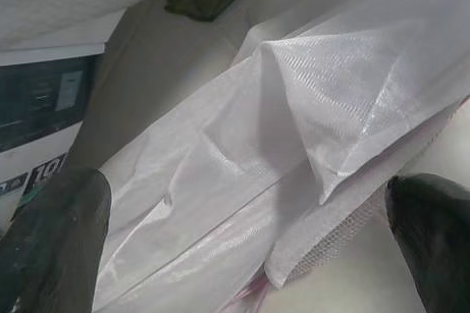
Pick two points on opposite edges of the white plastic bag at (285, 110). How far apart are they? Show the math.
Actual size ≈ 14.8 cm
Edges: (242, 60), (364, 201)
Size in the image = sqrt((364 - 242)^2 + (201 - 60)^2) = 186 px
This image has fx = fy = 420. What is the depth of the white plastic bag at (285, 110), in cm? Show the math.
Distance = focal length * actual size / size in the image = 420 * 14.8 / 186 = 33.4 cm
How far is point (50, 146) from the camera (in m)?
0.41
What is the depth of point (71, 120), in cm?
41.3
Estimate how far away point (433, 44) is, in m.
0.26
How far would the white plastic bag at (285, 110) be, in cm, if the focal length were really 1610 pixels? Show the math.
Distance = focal length * actual size / size in the image = 1610 * 14.8 / 186 = 128.1 cm
